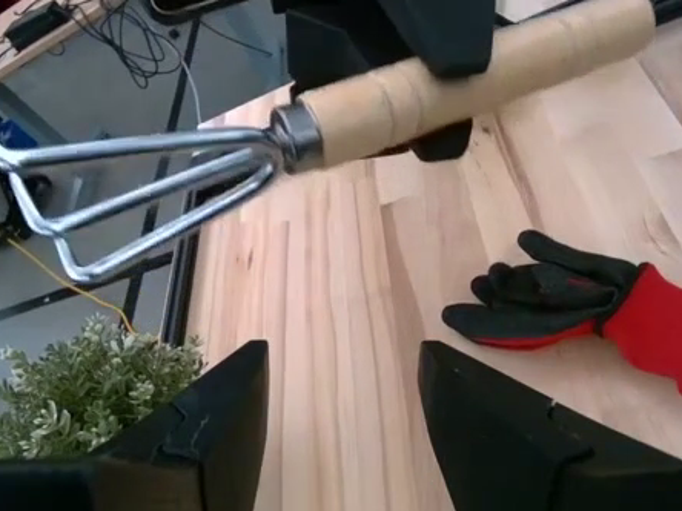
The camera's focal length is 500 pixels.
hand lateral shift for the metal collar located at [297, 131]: Left 0.4 inches
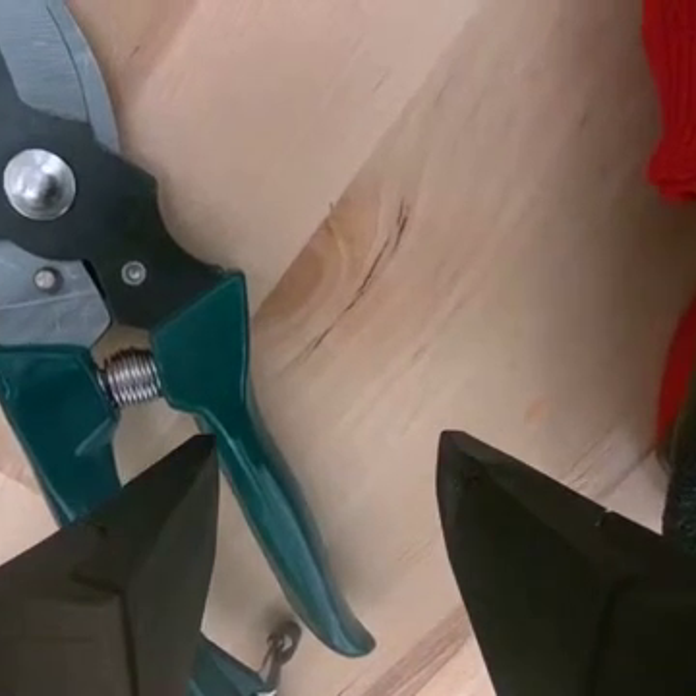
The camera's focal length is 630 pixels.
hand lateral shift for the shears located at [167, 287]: Left 1.2 inches
